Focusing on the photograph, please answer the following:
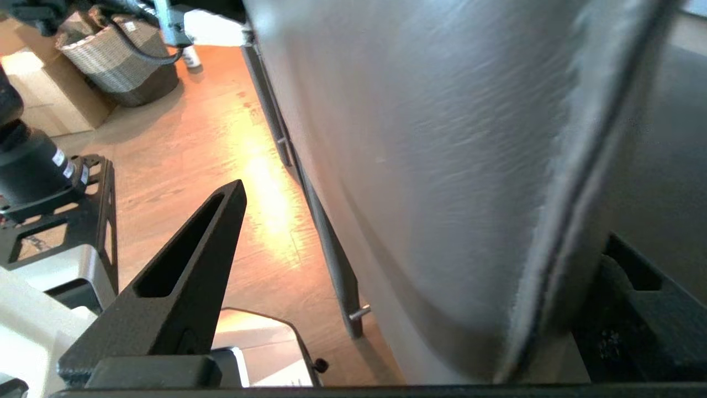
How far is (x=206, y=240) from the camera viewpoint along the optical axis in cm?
9.1

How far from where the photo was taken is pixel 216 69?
1.933 meters

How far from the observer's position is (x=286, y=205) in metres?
1.093

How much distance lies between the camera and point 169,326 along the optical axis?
71 millimetres

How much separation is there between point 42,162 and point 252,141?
0.931m

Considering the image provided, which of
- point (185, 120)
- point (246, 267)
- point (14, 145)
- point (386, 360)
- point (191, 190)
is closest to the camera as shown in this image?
point (14, 145)

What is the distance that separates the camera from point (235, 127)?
146.2 centimetres

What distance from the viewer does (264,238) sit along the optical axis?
3.344 feet

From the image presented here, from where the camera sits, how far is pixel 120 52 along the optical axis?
157.9cm

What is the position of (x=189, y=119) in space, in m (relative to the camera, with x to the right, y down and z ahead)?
(-0.755, -0.369, 1.595)

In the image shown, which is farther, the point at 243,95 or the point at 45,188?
the point at 243,95

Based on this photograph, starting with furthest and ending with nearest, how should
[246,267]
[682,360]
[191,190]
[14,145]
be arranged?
[191,190]
[246,267]
[14,145]
[682,360]

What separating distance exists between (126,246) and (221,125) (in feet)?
2.048

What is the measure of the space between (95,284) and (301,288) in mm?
534

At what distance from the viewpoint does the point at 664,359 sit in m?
0.062

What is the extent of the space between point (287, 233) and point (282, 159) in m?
0.317

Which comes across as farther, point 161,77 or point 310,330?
point 161,77

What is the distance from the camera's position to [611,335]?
74mm

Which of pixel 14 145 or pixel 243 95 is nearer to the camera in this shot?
pixel 14 145

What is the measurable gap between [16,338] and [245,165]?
1.029m

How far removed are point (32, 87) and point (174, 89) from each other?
566mm

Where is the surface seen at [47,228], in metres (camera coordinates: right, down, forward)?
(-0.404, 0.036, 0.458)

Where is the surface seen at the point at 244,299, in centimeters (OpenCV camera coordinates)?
(-28.1, 24.9, 89.1)
